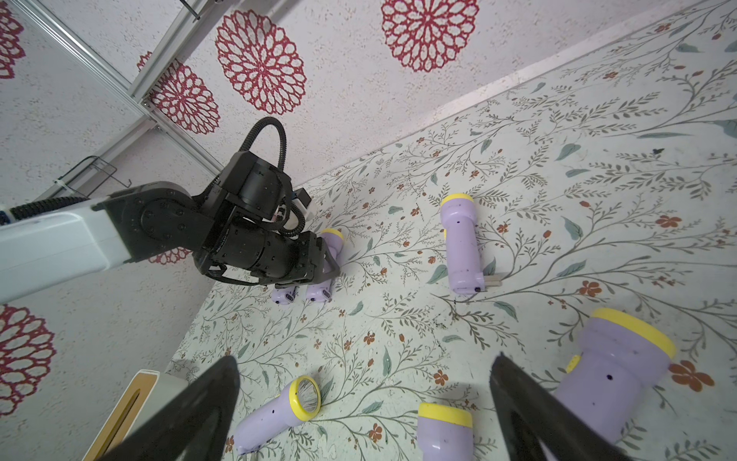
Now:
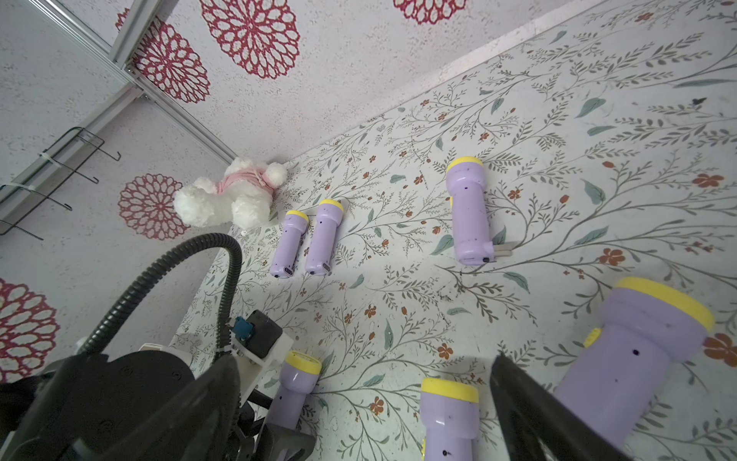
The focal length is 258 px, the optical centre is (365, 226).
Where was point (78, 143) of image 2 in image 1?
[92, 171]
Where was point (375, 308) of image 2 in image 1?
[374, 335]
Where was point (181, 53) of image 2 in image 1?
[195, 90]
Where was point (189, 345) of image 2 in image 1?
[185, 372]
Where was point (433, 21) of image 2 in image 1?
[427, 69]
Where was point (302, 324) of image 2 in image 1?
[302, 350]
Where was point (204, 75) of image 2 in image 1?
[215, 110]
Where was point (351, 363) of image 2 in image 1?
[350, 390]
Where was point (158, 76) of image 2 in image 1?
[171, 110]
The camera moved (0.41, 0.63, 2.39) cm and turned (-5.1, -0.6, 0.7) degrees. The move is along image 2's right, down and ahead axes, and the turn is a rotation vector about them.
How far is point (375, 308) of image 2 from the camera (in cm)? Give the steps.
Same point in image 1: (374, 335)
Lens distortion: small
With the camera's turn undone = (374, 335) rotated by (5.1, 0.6, -0.7) degrees = (378, 309)
Disparity in x = 378 - 375 = 3 px, too small to triangulate
Depth by eye ~ 32.8 cm
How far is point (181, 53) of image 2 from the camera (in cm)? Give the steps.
Same point in image 1: (195, 90)
Lens distortion: small, but non-square pixels can throw off triangulation
Depth by eye ~ 62.0 cm
